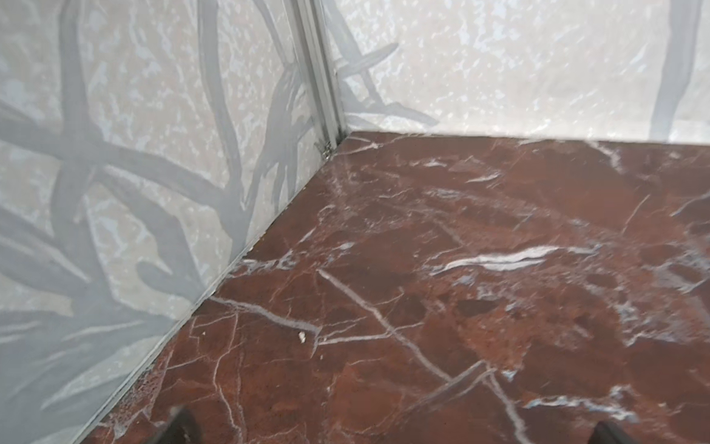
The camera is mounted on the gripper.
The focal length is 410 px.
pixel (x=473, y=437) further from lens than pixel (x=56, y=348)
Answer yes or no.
No

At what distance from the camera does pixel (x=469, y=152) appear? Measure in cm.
It's about 43.4cm away.

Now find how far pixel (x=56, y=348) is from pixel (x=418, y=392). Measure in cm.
Close to 25.9cm.

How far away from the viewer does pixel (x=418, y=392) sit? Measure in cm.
24.0cm.

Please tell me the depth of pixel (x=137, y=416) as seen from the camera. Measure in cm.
27.0cm from the camera.

